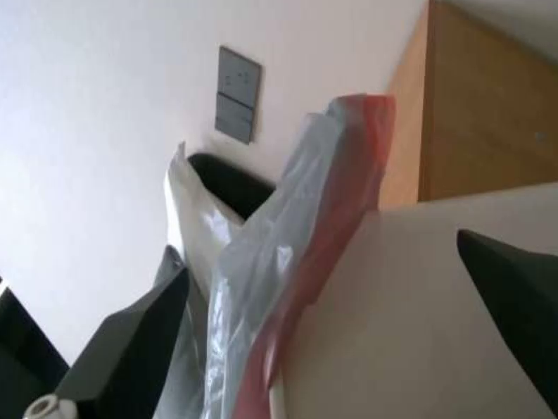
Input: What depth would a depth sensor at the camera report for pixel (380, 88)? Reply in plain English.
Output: Seen from the camera, pixel (380, 88) lies at a depth of 24.1 inches.
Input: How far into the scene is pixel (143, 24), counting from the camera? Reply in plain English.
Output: Looking through the camera, pixel (143, 24) is about 28.2 inches away.
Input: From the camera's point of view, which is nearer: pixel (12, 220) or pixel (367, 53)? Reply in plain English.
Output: Measured from the camera, the closer of pixel (12, 220) and pixel (367, 53) is pixel (367, 53).
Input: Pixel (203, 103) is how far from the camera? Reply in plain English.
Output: The depth of pixel (203, 103) is 31.1 inches.
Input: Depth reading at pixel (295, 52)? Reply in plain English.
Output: The depth of pixel (295, 52) is 25.0 inches.
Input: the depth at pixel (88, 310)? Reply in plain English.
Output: The depth at pixel (88, 310) is 84.7 inches.
